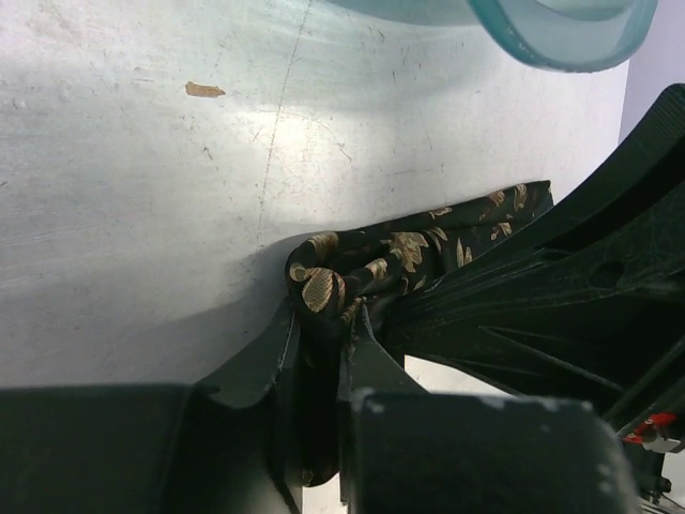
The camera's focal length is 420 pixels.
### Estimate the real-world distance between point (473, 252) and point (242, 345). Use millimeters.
154 millimeters

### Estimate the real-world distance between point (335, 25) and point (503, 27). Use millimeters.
95 millimeters

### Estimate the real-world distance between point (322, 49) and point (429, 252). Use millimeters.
102 millimeters

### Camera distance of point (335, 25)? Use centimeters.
15.4 centimeters

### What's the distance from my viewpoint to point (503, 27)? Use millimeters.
76 millimeters

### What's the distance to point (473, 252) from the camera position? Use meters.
0.246 meters

